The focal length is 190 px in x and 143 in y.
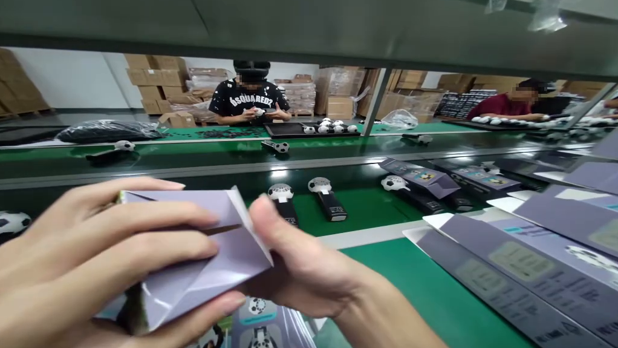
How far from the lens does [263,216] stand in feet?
0.30

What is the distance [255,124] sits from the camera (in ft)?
4.53

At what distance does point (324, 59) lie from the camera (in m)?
0.89

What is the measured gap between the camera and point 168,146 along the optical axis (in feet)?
3.19

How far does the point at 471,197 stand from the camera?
2.009 feet

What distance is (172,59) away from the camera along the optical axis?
4.24 meters

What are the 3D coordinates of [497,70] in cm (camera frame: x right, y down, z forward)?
(181.4, -132.8, 198.8)

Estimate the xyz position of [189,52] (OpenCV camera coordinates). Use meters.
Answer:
(-0.592, -0.791, 0.861)

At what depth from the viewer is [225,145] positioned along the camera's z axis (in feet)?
4.49

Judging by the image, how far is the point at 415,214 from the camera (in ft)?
1.62

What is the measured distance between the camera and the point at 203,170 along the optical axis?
3.941 feet
